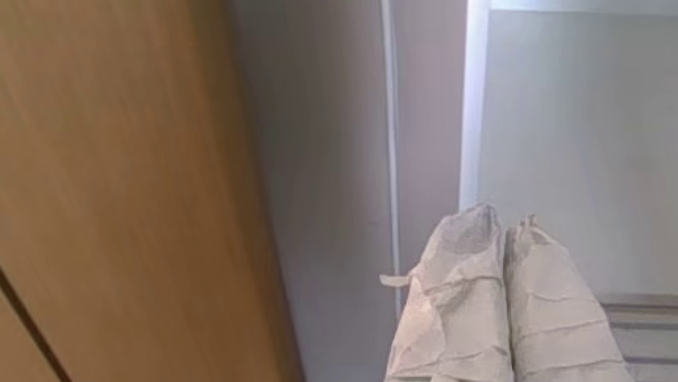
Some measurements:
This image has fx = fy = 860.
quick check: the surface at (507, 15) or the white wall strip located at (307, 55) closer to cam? The white wall strip located at (307, 55).
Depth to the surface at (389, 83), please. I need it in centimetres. ~53.2 centimetres.
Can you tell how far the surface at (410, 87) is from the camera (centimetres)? ~54.0 centimetres.
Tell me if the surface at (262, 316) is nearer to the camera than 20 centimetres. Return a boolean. False
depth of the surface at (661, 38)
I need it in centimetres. ~105.5 centimetres.
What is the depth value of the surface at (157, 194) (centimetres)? ~44.1 centimetres.
